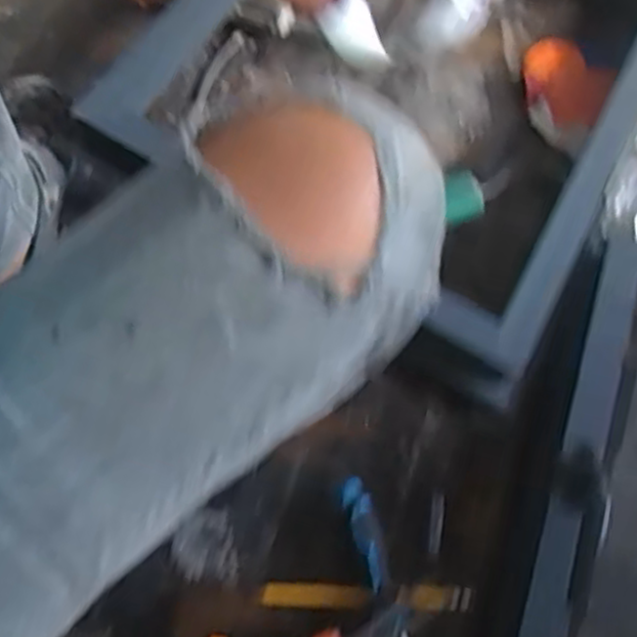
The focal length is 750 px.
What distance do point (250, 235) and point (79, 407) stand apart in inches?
3.70

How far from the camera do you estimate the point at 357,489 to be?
66.8 centimetres

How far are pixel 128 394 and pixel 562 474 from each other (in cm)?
44.5

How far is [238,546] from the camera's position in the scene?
679 millimetres

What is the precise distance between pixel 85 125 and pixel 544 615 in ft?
1.90

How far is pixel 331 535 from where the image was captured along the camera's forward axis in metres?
0.68

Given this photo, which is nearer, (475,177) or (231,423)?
(231,423)

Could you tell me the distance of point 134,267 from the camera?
29.6cm

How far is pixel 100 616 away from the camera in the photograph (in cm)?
66.0

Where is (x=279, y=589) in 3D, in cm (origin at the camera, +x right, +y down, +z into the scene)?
(-3.2, 22.2, 66.6)

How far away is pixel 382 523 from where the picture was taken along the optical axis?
679 mm

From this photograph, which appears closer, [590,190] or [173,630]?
[173,630]

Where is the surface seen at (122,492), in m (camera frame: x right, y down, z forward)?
(-0.079, 0.069, 0.317)

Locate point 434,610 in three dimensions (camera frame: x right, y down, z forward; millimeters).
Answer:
(96, 237, 659)

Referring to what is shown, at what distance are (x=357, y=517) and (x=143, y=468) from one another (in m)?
0.37

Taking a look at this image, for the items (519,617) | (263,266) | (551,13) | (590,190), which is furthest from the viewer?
(551,13)

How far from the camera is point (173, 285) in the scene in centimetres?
29.1

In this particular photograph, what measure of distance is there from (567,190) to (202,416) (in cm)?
53.5

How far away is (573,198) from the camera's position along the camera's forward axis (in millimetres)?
726

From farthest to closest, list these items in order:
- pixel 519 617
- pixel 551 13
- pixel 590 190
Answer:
1. pixel 551 13
2. pixel 590 190
3. pixel 519 617

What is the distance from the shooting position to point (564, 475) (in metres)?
0.64

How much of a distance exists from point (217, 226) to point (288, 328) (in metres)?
0.05

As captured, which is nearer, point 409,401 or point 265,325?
point 265,325
